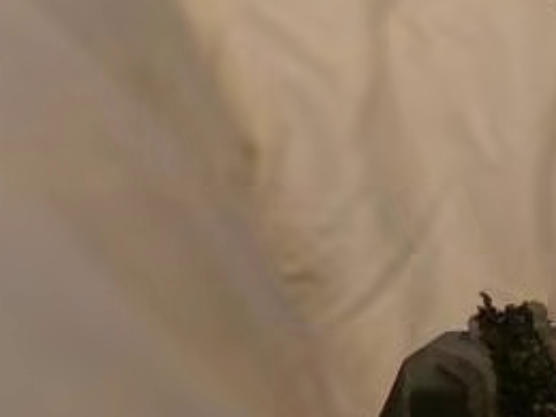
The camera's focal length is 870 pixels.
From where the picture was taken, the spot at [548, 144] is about 26 cm away.
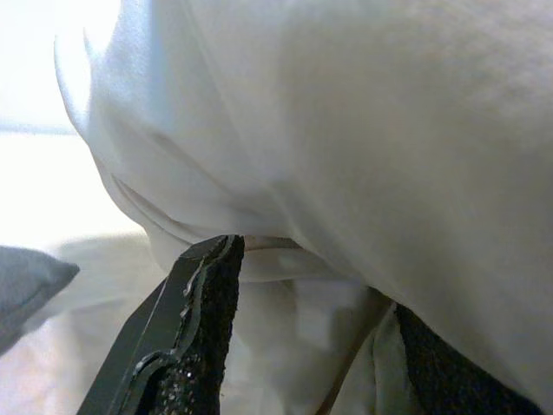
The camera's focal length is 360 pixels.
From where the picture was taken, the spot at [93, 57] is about 10 cm away.
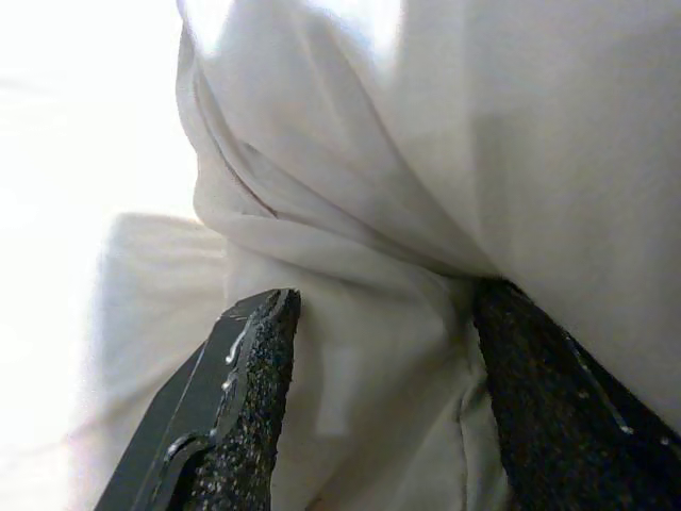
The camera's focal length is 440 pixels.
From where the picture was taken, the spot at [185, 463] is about 6 cm away.
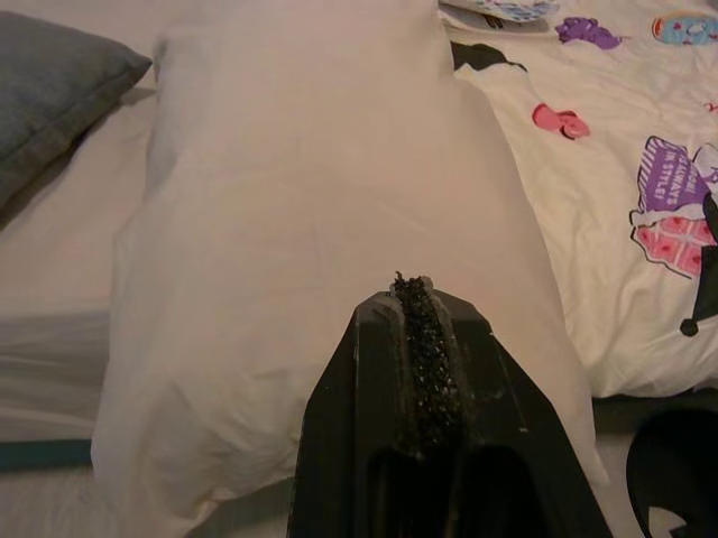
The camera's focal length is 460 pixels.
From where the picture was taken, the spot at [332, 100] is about 39 cm away.
